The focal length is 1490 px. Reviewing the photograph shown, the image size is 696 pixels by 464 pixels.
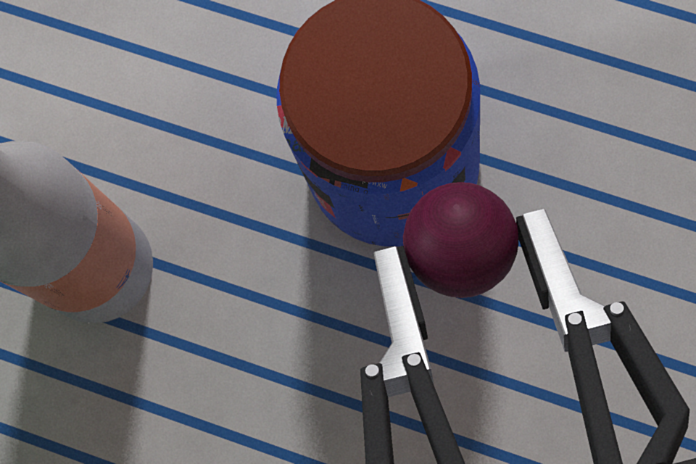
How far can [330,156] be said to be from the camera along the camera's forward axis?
62.1cm

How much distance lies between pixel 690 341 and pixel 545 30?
176 millimetres

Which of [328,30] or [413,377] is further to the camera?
[328,30]

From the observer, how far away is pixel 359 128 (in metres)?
0.623

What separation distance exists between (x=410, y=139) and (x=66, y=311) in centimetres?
20.8

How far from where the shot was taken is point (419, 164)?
2.032 ft

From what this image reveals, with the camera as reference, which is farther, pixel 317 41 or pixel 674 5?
pixel 674 5

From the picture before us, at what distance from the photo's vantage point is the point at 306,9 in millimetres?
789

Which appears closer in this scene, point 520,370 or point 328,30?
point 328,30

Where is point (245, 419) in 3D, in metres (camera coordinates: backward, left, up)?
(-0.748, 0.051, -0.094)

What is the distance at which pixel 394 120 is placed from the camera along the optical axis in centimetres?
62.2

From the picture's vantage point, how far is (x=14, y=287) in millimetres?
659

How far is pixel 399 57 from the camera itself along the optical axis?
627 mm

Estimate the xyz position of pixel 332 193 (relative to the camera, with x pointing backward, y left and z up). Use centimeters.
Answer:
(-66.1, 0.7, 1.7)

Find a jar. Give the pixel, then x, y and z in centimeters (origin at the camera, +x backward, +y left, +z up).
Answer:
(379,112), at (-62.3, -1.3, 5.0)

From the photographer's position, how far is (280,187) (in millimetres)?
771

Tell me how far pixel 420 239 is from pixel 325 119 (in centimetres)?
10.5

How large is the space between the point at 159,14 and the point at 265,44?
0.197 feet
